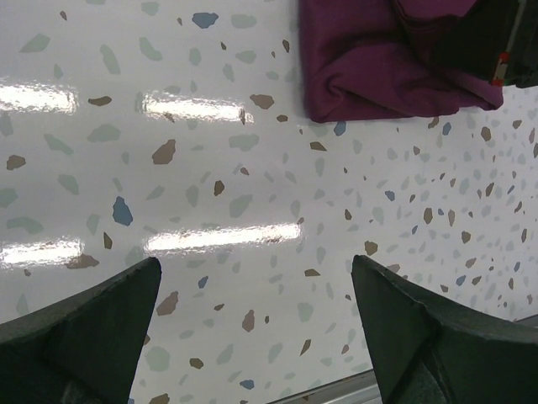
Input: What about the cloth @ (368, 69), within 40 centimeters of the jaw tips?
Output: yes
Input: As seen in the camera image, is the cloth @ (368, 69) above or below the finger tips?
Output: above
